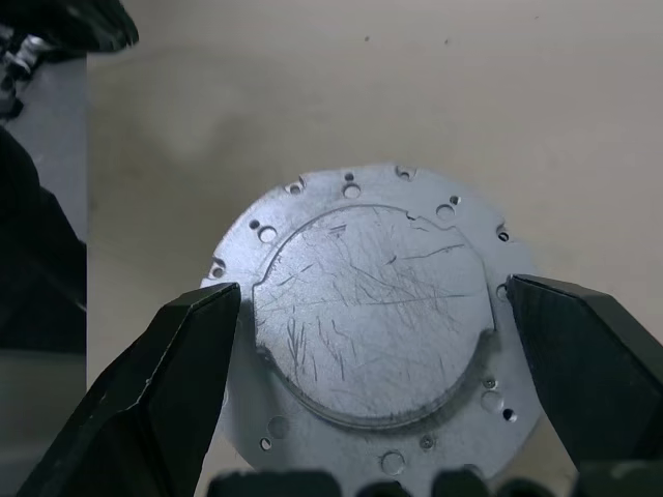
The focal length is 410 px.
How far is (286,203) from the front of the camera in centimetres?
10.9

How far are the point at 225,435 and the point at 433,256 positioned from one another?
0.064 m

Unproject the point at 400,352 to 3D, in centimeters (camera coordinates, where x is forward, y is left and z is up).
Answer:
(8.9, -1.6, -2.2)

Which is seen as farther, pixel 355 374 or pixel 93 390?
pixel 355 374

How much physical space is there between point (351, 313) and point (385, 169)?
4.1 cm

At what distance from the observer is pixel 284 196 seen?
0.362 ft

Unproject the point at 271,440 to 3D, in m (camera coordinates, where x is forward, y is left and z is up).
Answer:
(0.089, 0.012, -0.042)

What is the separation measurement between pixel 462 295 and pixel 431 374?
0.020 meters

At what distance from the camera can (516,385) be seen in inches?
3.45

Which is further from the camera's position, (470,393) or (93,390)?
(470,393)

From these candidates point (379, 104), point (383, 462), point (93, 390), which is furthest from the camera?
point (379, 104)

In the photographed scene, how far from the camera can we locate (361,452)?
0.083m

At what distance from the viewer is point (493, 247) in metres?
0.100

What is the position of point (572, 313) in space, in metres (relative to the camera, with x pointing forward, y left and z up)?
(0.074, -0.045, -0.011)

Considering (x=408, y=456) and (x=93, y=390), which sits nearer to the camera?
(x=93, y=390)

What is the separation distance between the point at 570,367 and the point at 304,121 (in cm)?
14.9

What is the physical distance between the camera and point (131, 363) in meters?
0.063

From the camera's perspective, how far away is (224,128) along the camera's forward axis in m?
0.188

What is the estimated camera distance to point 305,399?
0.088 metres

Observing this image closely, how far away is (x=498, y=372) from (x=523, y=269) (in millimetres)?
27

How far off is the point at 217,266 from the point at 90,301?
0.250 feet

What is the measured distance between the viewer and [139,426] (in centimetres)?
5.8

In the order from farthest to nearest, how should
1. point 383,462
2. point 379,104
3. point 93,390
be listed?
point 379,104 → point 383,462 → point 93,390
